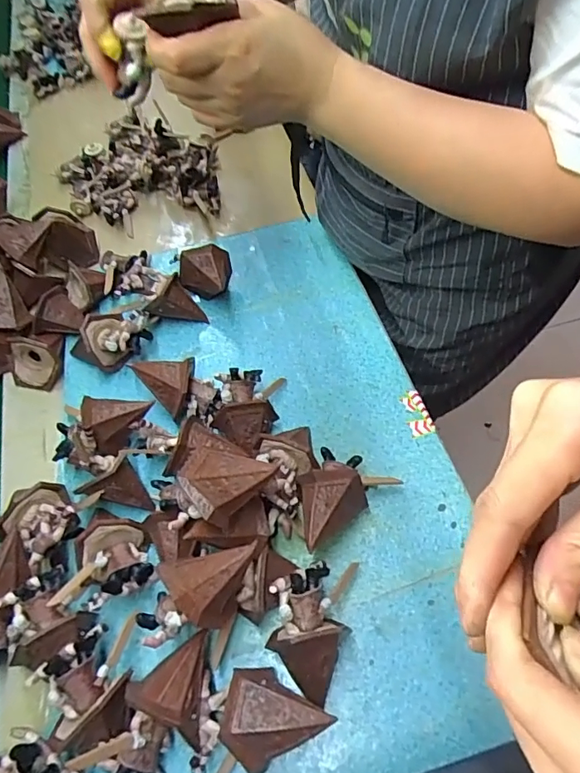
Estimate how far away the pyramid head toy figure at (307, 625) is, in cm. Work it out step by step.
Edges: (348, 566), (323, 708)
Physical size ~ 11.7 cm
Apparent size = sqrt((348 - 323)**2 + (708 - 566)**2) = 144 px
Focal length ~ 510 px
Distance = focal length * physical size / apparent size = 510 * 11.7 / 144 = 41.4 cm
